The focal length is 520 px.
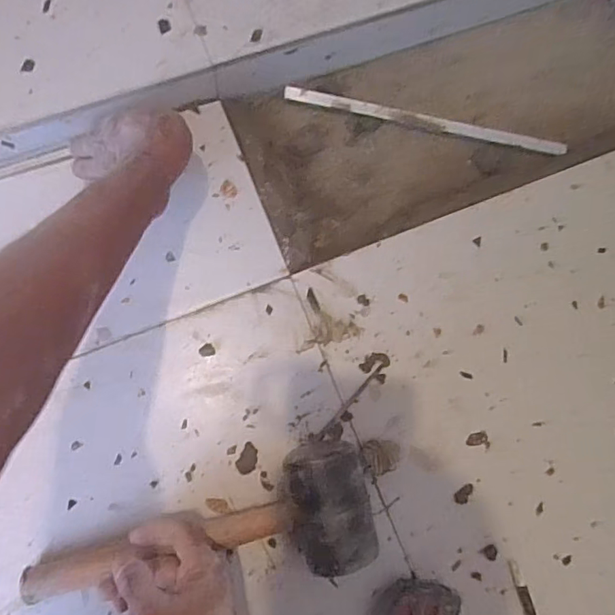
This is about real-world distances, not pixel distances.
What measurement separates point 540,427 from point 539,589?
0.495 feet

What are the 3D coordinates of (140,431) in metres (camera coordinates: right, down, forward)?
(-0.157, 0.116, 0.492)

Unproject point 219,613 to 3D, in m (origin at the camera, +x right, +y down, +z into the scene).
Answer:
(-0.064, 0.221, 0.379)

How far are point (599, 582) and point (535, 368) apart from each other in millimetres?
213

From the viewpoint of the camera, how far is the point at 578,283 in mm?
546

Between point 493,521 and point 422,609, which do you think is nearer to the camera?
point 422,609

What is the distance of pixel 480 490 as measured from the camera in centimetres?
51.1

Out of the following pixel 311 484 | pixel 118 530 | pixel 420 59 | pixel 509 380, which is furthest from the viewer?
pixel 420 59

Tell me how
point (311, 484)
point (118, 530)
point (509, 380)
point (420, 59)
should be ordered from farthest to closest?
1. point (420, 59)
2. point (509, 380)
3. point (118, 530)
4. point (311, 484)

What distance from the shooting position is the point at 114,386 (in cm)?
49.5

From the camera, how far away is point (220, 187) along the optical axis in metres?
0.528

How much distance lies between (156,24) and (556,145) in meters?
0.432

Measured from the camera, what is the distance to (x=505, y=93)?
593 mm

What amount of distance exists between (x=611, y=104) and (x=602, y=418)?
1.154 feet

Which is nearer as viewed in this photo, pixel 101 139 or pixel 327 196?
pixel 101 139

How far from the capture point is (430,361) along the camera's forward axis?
1.727 ft

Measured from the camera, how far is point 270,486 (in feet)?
1.613

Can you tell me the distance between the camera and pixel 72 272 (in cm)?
29.1

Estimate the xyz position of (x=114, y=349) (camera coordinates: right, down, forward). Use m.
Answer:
(-0.183, 0.040, 0.498)

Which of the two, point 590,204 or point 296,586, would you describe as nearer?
point 296,586

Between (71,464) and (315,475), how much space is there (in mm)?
229

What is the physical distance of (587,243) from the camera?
55.3 centimetres

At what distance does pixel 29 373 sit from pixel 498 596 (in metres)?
0.465
